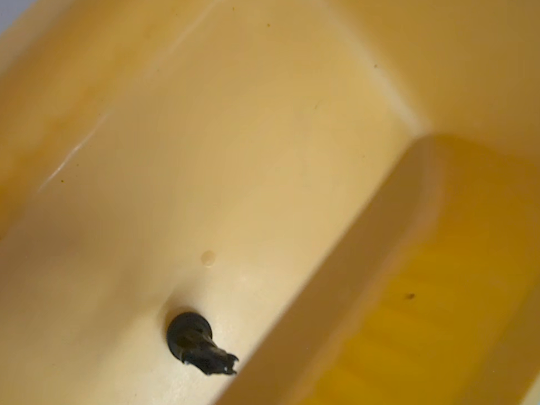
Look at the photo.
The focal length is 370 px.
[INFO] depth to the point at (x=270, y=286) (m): 0.162
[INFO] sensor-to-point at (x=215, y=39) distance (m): 0.151
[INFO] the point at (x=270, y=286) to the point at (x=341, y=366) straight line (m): 0.044
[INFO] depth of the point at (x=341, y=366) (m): 0.170
